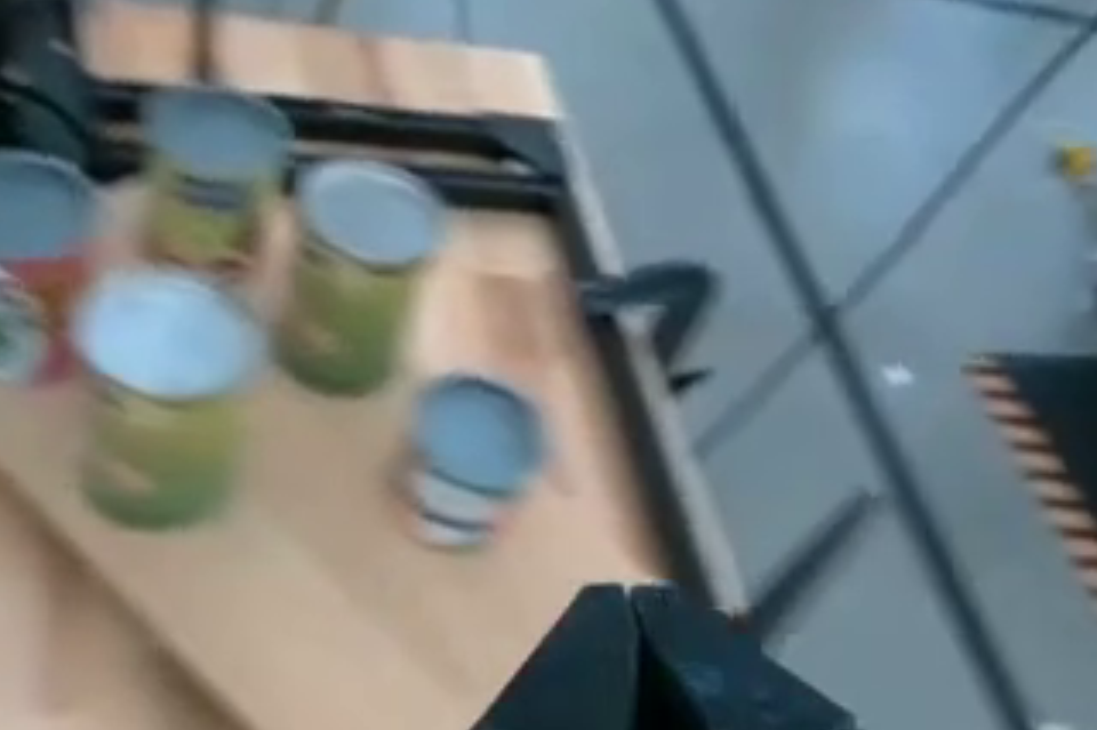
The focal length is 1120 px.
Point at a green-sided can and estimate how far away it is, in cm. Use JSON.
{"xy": [217, 131], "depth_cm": 53.6}
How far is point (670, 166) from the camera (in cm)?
243.9
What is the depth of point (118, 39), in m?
0.750
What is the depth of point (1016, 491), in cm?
210.3
